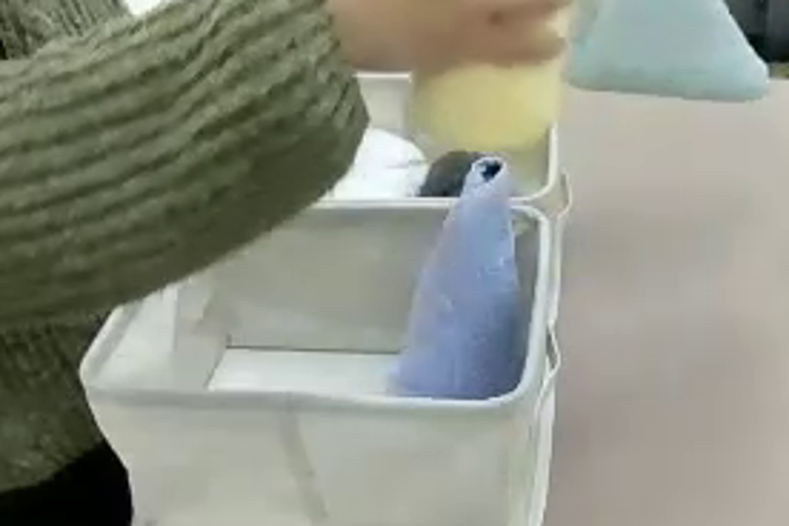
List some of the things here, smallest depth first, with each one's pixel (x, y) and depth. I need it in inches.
- blue cloth: [467, 338], 25.9 in
- white cloth: [387, 167], 37.5 in

